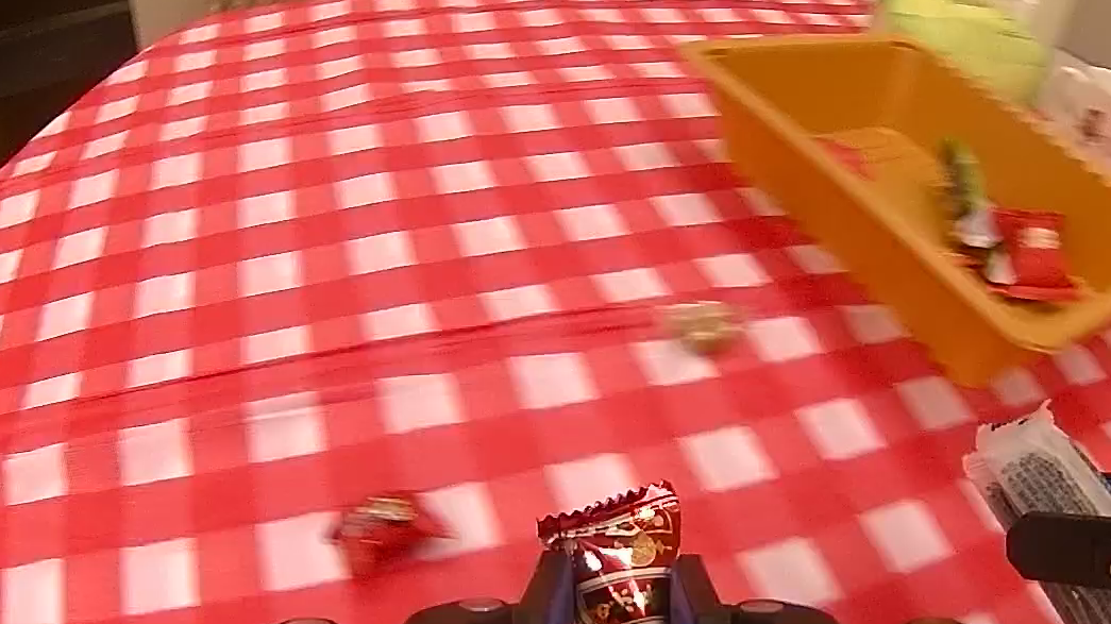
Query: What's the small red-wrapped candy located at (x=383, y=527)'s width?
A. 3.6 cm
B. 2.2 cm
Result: B
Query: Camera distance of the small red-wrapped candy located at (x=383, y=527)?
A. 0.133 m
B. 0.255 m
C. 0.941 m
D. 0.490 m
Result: B
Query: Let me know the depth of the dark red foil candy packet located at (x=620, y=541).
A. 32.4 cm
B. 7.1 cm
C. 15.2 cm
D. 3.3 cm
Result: C
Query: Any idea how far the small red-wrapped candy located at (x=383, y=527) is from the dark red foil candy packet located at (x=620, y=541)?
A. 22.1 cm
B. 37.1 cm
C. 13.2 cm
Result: C
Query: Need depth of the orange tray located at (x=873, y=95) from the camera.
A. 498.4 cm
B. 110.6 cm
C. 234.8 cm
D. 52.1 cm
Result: D
